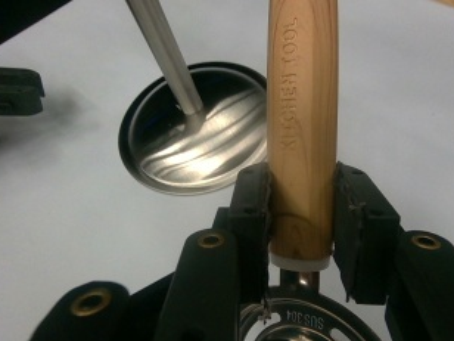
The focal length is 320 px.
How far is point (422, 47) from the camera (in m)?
0.30
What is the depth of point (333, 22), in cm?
9.5
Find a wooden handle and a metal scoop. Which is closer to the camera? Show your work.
Wooden handle: pixel (301, 18), depth ≈ 9.3 cm
Metal scoop: pixel (190, 138), depth ≈ 27.6 cm
Depths: 9.3 < 27.6
Closer: wooden handle
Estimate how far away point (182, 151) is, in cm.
27.0
